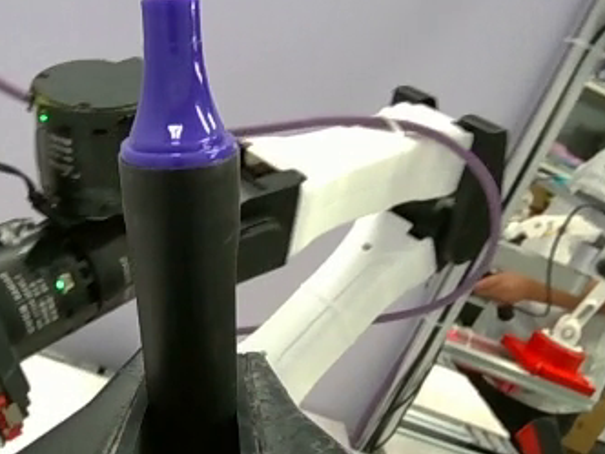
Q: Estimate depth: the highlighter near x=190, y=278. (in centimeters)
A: 9.6 centimeters
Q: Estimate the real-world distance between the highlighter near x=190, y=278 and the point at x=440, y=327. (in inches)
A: 30.4 inches
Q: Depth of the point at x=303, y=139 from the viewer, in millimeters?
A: 456 millimeters
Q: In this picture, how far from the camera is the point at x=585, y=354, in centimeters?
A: 146.7 centimeters
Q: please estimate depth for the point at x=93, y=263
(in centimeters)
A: 32.6 centimeters
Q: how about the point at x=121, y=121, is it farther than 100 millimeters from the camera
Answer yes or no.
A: yes
